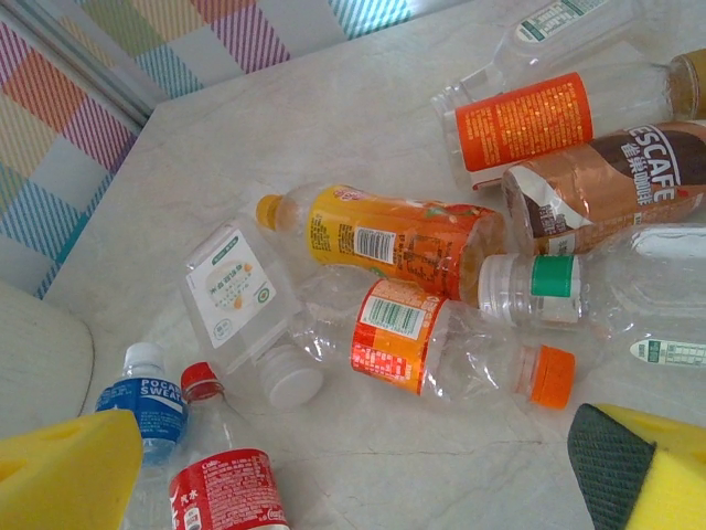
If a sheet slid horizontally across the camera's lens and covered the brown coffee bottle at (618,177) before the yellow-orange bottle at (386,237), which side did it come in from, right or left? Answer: right
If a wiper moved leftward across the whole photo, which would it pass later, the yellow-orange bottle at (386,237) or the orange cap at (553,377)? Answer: the yellow-orange bottle
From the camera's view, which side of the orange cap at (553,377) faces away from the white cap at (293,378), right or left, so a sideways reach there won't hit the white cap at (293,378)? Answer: right
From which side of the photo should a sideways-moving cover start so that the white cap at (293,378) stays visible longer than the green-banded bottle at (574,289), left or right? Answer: right
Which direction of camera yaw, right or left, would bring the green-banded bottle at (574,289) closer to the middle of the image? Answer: right
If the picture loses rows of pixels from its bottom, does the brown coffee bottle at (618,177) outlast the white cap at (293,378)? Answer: yes
